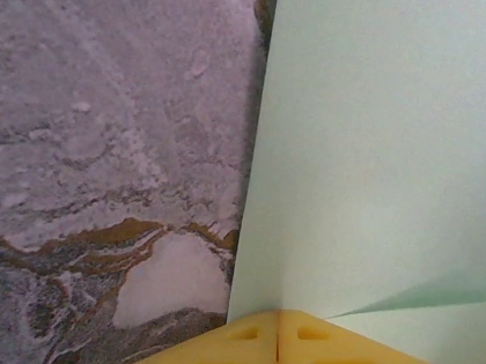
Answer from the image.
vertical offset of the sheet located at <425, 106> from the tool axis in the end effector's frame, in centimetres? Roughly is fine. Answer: 4 cm up
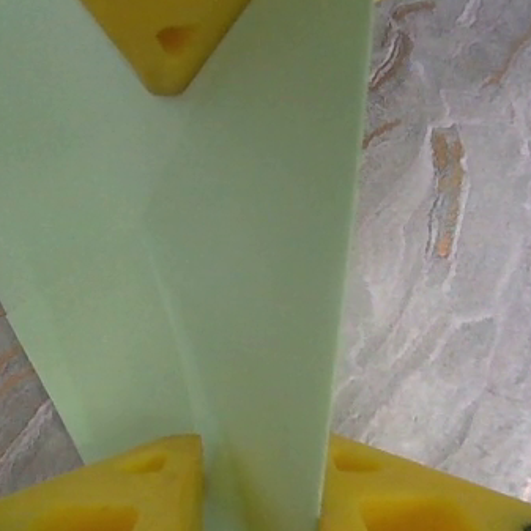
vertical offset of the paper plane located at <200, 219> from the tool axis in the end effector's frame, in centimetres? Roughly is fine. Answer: 3 cm up
